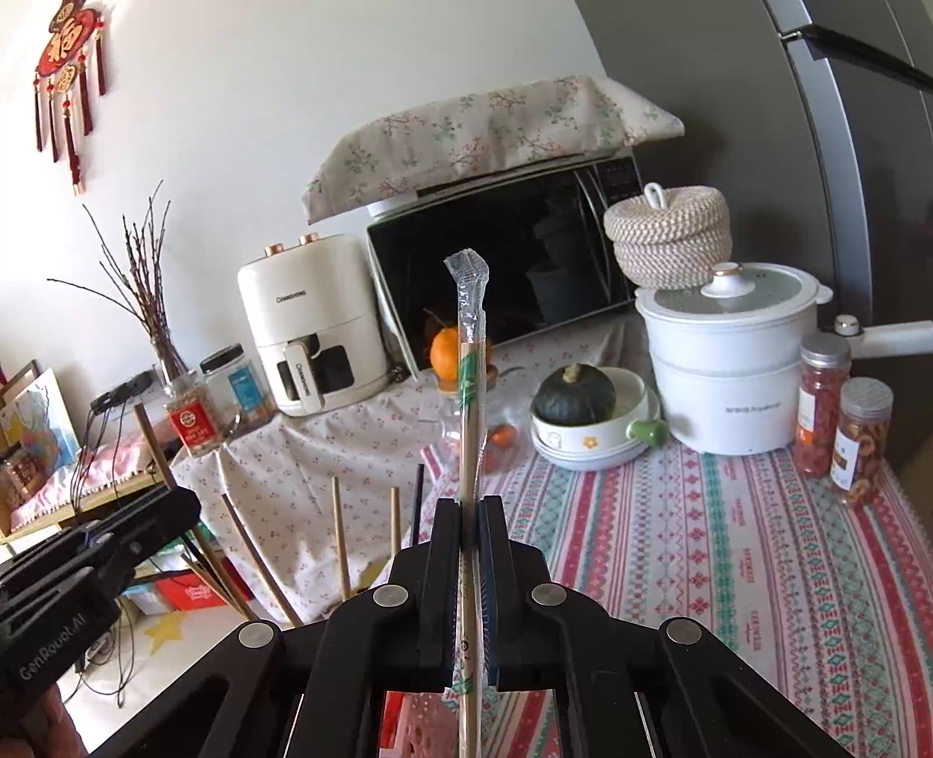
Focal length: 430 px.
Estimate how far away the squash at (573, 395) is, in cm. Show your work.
True span ≈ 10.2 cm
Edge pixels: (535, 395), (615, 395)
Span in pixels = 615 - 535 = 80 px
Distance = focal length * true span / span in pixels = 430 * 10.2 / 80 = 54.8 cm
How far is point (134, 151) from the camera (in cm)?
70.9
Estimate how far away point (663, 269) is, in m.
0.47
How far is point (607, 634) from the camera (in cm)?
6.6
